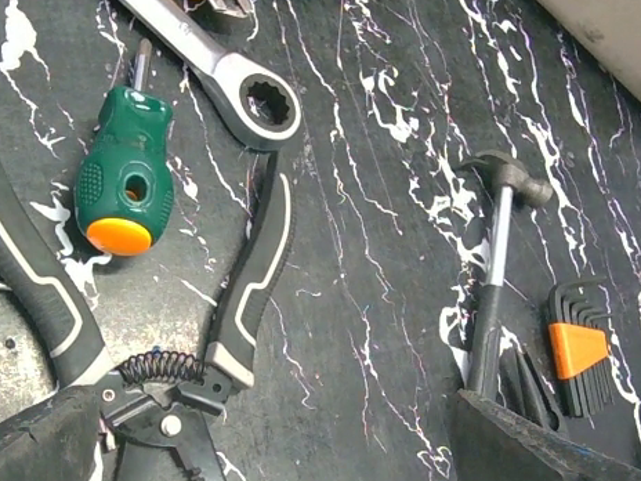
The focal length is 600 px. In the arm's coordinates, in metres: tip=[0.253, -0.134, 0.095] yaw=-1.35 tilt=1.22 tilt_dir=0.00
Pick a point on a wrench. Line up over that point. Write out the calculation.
Wrench: at (253, 96)
Going straight down, the gripper lands at: (163, 430)
Offset right in the picture ≈ 0.034 m
Offset up in the picture ≈ 0.153 m
Picture right, in the arm's axes = (cos(yaw), sin(yaw)) = (cos(-1.35), sin(-1.35)) = (0.219, -0.976)
Picture up, in the arm's axes = (-sin(yaw), cos(yaw)) = (0.976, 0.219)
Move = offset right * picture right + offset up * picture up = 0.034 * (0.219, -0.976) + 0.153 * (0.976, 0.219) = (0.157, 0.000) m
New position = tip + move = (0.253, -0.134) + (0.157, 0.000) = (0.410, -0.134) m
Distance to move = sqrt(0.157^2 + 0.000^2) = 0.157 m
Already lined up (within 0.02 m)? 0.157 >= 0.02, so no
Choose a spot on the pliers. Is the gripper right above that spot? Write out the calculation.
Pliers: at (155, 420)
Going straight down, the gripper lands at: (163, 430)
Offset right in the picture ≈ -0.003 m
Offset up in the picture ≈ 0.003 m
Picture right, in the arm's axes = (cos(yaw), sin(yaw)) = (cos(-1.35), sin(-1.35)) = (0.219, -0.976)
Picture up, in the arm's axes = (-sin(yaw), cos(yaw)) = (0.976, 0.219)
Move = offset right * picture right + offset up * picture up = -0.003 * (0.219, -0.976) + 0.003 * (0.976, 0.219) = (0.002, 0.004) m
New position = tip + move = (0.253, -0.134) + (0.002, 0.004) = (0.255, -0.130) m
Distance to move = sqrt(0.002^2 + 0.004^2) = 0.004 m
Lined up (within 0.02 m)? 0.004 < 0.02, so yes
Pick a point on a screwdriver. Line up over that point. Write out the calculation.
Screwdriver: at (122, 180)
Going straight down, the gripper lands at: (163, 430)
Offset right in the picture ≈ -0.029 m
Offset up in the picture ≈ 0.077 m
Picture right, in the arm's axes = (cos(yaw), sin(yaw)) = (cos(-1.35), sin(-1.35)) = (0.219, -0.976)
Picture up, in the arm's axes = (-sin(yaw), cos(yaw)) = (0.976, 0.219)
Move = offset right * picture right + offset up * picture up = -0.029 * (0.219, -0.976) + 0.077 * (0.976, 0.219) = (0.069, 0.045) m
New position = tip + move = (0.253, -0.134) + (0.069, 0.045) = (0.322, -0.089) m
Distance to move = sqrt(0.069^2 + 0.045^2) = 0.082 m
Already lined up (within 0.02 m)? 0.082 >= 0.02, so no
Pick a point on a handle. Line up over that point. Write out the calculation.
Handle: at (0, 224)
Going straight down, the gripper lands at: (163, 430)
Offset right in the picture ≈ -0.062 m
Offset up in the picture ≈ 0.061 m
Picture right, in the arm's axes = (cos(yaw), sin(yaw)) = (cos(-1.35), sin(-1.35)) = (0.219, -0.976)
Picture up, in the arm's axes = (-sin(yaw), cos(yaw)) = (0.976, 0.219)
Move = offset right * picture right + offset up * picture up = -0.062 * (0.219, -0.976) + 0.061 * (0.976, 0.219) = (0.046, 0.074) m
New position = tip + move = (0.253, -0.134) + (0.046, 0.074) = (0.299, -0.060) m
Distance to move = sqrt(0.046^2 + 0.074^2) = 0.087 m
Already lined up (within 0.02 m)? 0.087 >= 0.02, so no
